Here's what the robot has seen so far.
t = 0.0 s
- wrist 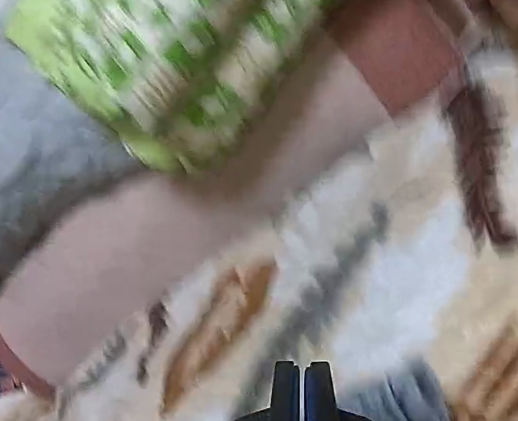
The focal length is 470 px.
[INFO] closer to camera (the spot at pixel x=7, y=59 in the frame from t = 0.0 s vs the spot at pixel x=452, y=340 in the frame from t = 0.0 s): spot at pixel x=452, y=340 in the frame from t = 0.0 s
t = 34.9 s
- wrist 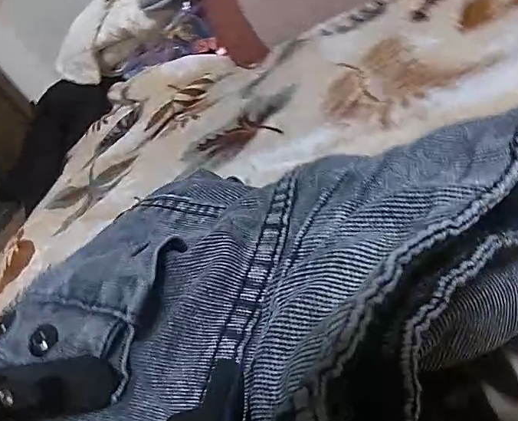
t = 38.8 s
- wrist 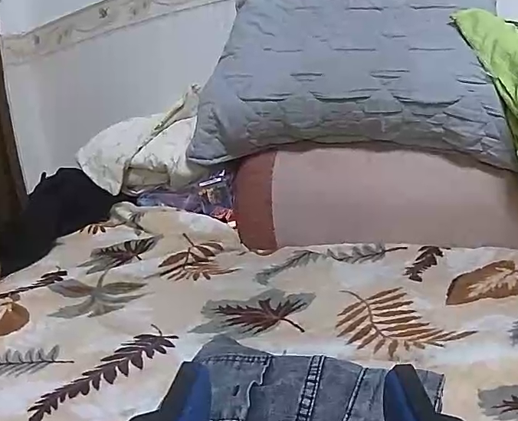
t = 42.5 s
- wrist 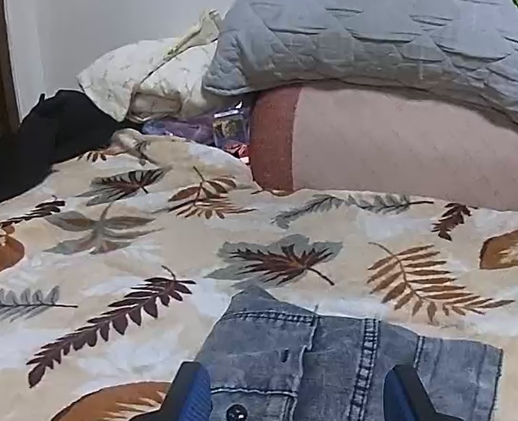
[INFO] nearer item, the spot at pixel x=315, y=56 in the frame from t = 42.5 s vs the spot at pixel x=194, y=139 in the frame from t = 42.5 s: spot at pixel x=315, y=56 in the frame from t = 42.5 s
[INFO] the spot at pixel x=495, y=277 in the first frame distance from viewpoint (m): 0.247
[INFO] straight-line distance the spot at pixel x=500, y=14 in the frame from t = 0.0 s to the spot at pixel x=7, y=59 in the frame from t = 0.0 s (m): 0.580
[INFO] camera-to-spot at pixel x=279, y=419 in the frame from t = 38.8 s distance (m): 0.336
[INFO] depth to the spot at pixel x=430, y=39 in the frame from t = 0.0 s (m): 0.448
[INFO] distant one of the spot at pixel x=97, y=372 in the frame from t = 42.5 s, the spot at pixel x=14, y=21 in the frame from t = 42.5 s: spot at pixel x=14, y=21 in the frame from t = 42.5 s
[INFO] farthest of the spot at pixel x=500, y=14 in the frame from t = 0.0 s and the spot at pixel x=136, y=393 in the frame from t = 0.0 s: spot at pixel x=136, y=393 in the frame from t = 0.0 s
